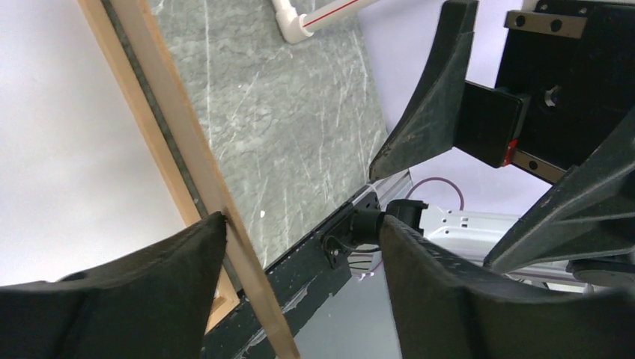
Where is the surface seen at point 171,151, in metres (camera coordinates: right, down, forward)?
(-0.164, -0.034, 0.364)

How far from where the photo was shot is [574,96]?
166 millimetres

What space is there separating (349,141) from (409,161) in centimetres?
43.4

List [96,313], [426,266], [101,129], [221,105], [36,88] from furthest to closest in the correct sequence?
[221,105] → [101,129] → [36,88] → [426,266] → [96,313]

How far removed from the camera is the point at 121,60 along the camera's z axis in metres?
0.316

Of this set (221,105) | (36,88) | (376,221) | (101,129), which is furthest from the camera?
(376,221)

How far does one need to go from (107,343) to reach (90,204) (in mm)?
298

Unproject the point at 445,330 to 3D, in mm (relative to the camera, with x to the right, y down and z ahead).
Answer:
(30, 35, 75)

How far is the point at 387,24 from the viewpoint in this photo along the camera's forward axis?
72.9 centimetres

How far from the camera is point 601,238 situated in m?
0.156

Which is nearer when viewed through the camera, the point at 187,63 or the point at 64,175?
the point at 64,175

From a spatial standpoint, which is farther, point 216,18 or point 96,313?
point 216,18

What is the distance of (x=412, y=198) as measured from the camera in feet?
2.830

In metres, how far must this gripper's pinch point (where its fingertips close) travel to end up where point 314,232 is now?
0.413

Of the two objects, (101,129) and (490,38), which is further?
(490,38)

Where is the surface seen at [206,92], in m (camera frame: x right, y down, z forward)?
(-0.140, -0.113, 0.409)

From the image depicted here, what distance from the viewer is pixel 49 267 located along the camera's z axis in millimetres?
280

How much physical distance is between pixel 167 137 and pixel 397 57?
1.887 feet

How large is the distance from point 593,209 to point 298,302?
17.02 inches

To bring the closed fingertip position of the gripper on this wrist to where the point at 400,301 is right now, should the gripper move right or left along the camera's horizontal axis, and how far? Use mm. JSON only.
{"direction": "right", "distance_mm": 36}

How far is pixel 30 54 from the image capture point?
27.9 centimetres

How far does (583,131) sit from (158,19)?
0.407 metres

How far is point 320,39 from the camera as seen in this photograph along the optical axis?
59.7 centimetres

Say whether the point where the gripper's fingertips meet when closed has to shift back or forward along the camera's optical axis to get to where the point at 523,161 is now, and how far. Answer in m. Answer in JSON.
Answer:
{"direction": "forward", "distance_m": 0.055}

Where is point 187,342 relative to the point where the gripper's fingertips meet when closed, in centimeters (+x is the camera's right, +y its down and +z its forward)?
(-3.6, 3.5, -4.5)

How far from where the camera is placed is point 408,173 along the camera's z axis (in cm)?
84.6

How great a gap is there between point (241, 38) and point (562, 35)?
396 mm
